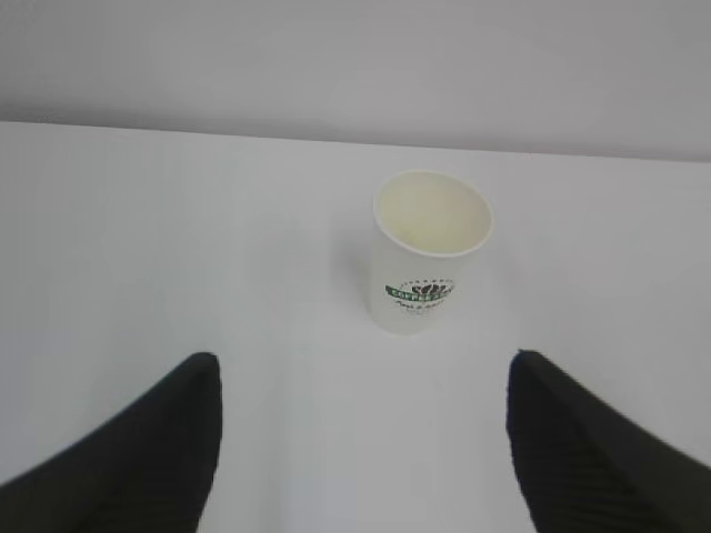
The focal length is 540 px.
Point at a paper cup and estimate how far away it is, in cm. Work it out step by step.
Pixel: (433, 219)
Opposite edges: (427, 325), (435, 173)
Apparent size = sqrt((435 - 427)^2 + (325 - 173)^2) = 152 px
Real size ≈ 12.2 cm
Depth = focal length * real size / apparent size = 540 * 12.2 / 152 = 43.3 cm
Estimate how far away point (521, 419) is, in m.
0.108
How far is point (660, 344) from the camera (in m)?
0.483
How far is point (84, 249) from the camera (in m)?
0.472
